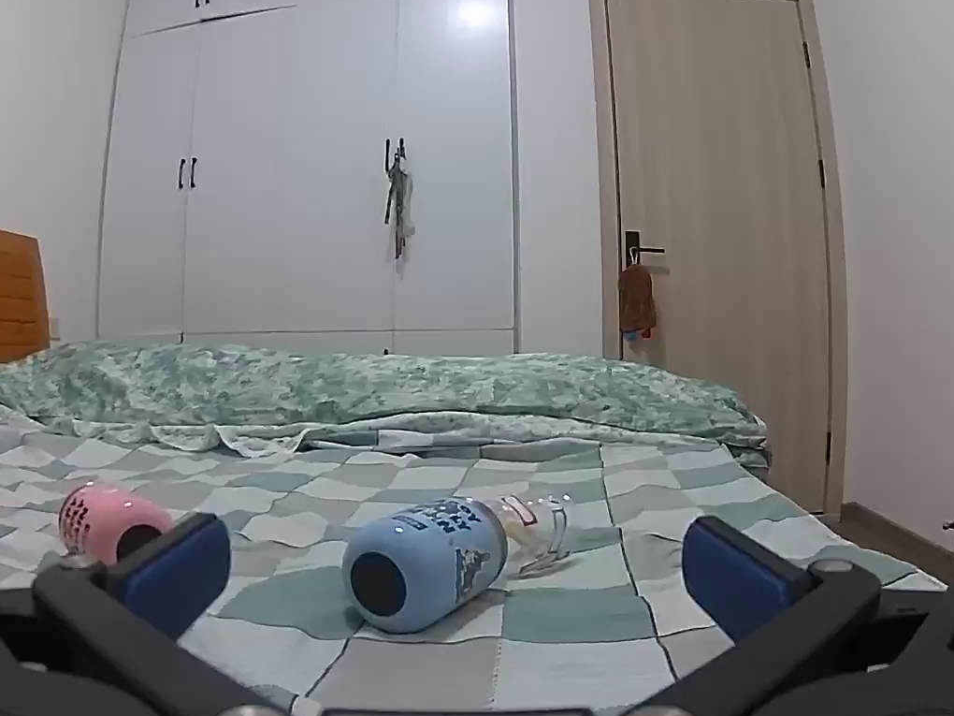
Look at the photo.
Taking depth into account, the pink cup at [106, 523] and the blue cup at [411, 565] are 243 mm apart.
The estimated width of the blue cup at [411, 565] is 74 mm.
